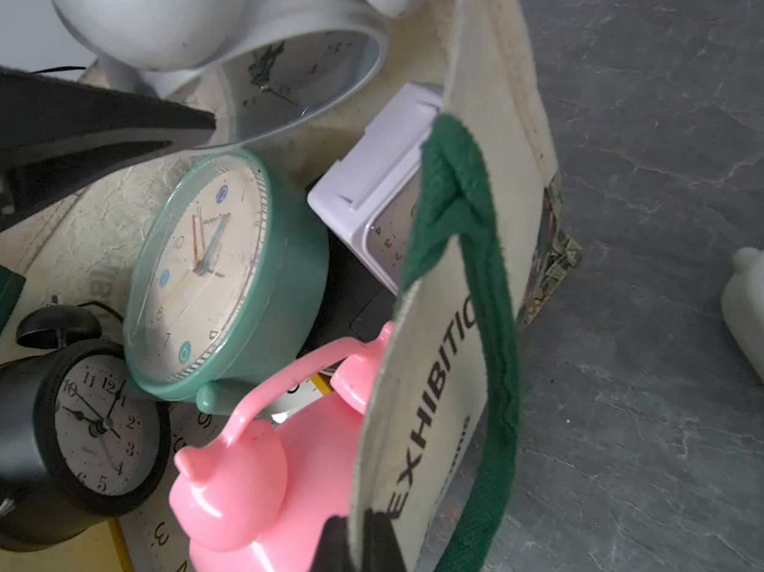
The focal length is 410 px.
Which way should the wrist camera pan, right or left, to push the teal clock at pixel (218, 268) out of the image soonest? Format: JSON
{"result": "right"}
Which image half, left or right, should the arm drop a lid in so it is on the other side from the teal clock at pixel (218, 268)? Format: JSON
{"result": "right"}
Suppose a depth-based mist overlay is applied to the picture. Which of the pink clock at pixel (263, 508) or the teal clock at pixel (218, 268) would be hidden more by the mist? Format: JSON
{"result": "the teal clock"}
Someone says the pink clock at pixel (263, 508) is farther from the camera than the black clock at pixel (53, 438). Are they right? Format: JSON
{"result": "no"}
